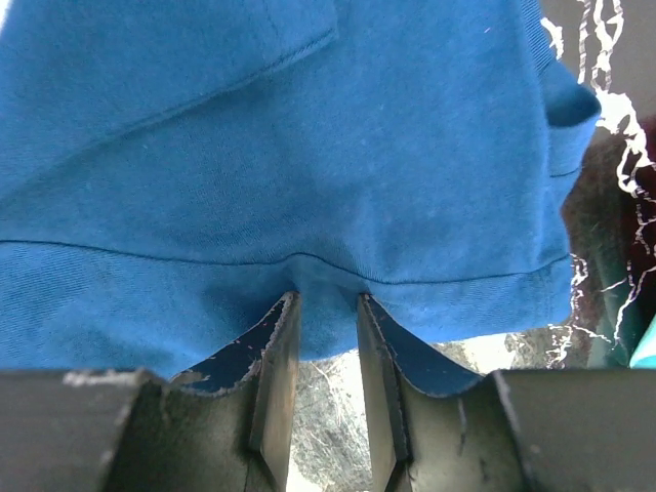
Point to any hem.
x=328, y=272
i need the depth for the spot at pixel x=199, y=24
10.7 cm
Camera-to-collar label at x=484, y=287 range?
I don't see the collar label anywhere in the frame.
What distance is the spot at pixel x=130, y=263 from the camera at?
12.5 cm
